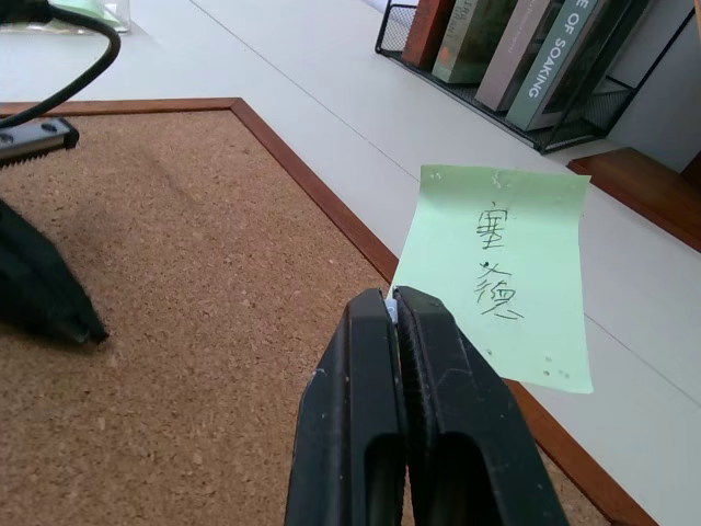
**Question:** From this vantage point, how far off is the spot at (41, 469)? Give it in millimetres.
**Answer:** ~136 mm

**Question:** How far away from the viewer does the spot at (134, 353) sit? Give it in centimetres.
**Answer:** ~17.3 cm

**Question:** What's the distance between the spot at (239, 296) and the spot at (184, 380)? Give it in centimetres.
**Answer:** ~5.2 cm

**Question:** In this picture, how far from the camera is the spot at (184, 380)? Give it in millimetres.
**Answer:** ~170 mm

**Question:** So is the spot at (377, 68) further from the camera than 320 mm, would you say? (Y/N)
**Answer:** Y

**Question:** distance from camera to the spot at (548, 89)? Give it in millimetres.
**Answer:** ~470 mm

